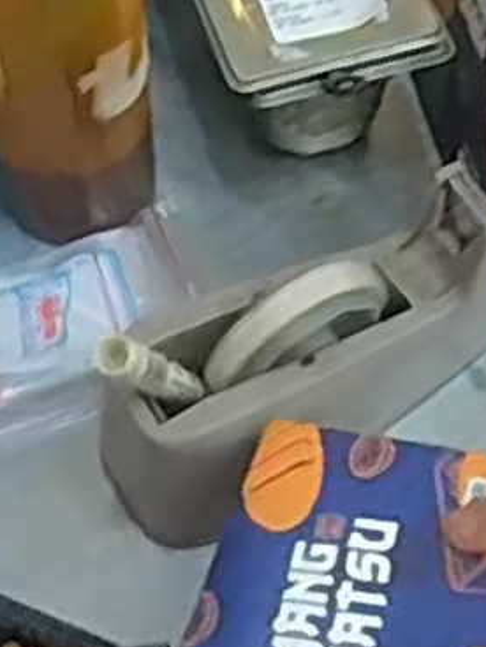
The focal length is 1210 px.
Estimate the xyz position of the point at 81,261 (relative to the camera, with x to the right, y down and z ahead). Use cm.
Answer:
(-8.2, -3.2, 61.7)

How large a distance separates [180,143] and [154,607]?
253 mm

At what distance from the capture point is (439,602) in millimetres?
424

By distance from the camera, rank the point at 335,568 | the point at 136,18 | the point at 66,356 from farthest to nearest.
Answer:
1. the point at 66,356
2. the point at 136,18
3. the point at 335,568

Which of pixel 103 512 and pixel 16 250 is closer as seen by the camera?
pixel 103 512

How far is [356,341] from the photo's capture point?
21.01 inches

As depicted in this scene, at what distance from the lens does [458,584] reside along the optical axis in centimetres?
42.7

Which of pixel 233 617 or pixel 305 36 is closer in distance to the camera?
pixel 233 617

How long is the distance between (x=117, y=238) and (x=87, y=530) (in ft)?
0.49

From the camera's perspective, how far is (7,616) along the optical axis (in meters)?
0.52

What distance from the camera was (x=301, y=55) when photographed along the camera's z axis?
22.21 inches

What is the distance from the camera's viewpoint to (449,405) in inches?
23.51

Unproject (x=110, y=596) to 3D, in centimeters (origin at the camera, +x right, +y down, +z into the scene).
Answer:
(-5.8, 11.8, 54.9)

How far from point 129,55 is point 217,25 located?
0.07 meters

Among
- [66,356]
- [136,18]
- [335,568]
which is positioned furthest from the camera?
[66,356]

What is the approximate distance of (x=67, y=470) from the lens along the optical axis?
57.6 centimetres

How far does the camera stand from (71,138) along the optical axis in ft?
1.83

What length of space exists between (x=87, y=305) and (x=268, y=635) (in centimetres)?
22.4

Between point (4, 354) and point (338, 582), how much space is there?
22.1 centimetres

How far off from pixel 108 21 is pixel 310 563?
0.24 metres

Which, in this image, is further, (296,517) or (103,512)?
(103,512)

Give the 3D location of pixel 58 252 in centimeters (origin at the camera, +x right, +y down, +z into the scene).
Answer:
(-9.4, -3.7, 62.3)

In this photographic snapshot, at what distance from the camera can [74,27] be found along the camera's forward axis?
0.51 m
